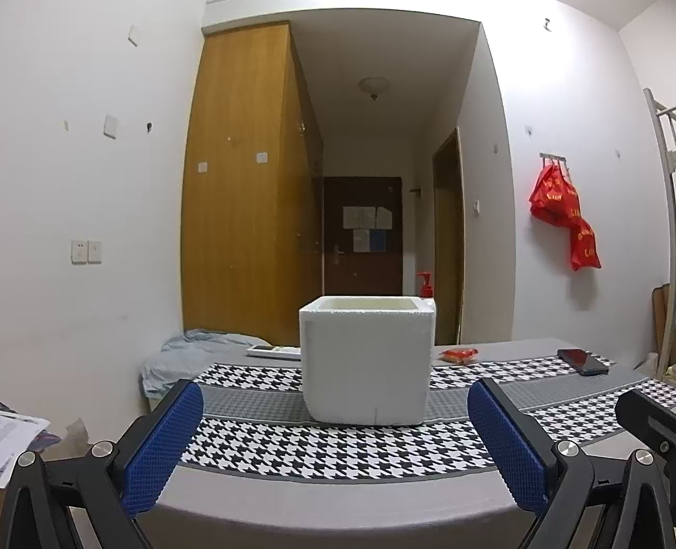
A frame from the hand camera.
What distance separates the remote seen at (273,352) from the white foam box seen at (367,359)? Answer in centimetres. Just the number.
37.5
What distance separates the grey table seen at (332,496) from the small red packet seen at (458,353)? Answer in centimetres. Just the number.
48.5
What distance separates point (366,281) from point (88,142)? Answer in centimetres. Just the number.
367.2
